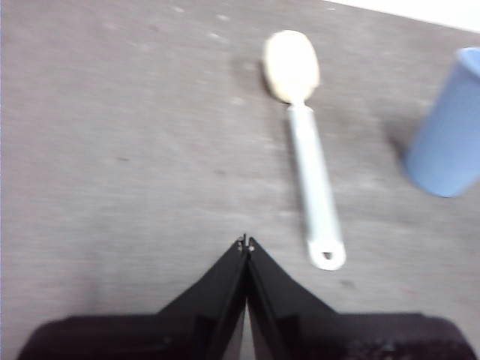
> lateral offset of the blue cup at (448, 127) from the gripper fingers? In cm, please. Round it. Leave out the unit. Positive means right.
16
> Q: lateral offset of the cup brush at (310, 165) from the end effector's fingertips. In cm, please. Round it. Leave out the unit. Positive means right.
5
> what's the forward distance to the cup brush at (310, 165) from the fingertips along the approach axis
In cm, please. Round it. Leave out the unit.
14
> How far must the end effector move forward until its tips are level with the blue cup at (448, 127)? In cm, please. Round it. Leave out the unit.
15
